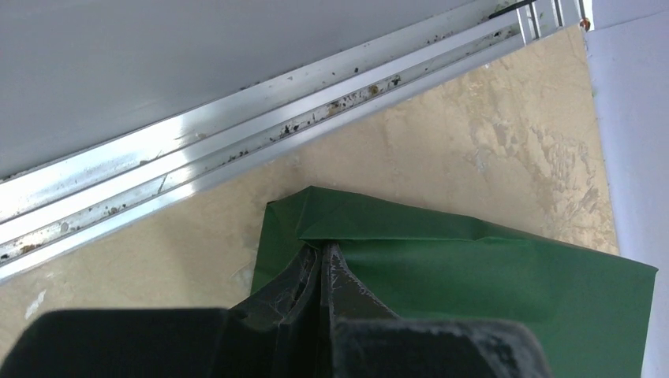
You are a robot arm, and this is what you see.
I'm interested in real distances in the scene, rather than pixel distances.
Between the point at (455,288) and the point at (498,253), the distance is 3.2 cm.
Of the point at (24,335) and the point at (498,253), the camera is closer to the point at (24,335).
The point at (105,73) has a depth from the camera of 20.0 cm.
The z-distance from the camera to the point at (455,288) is 18.0 cm.
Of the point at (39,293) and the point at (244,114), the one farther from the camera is the point at (244,114).
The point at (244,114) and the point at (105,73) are 8.3 cm apart.
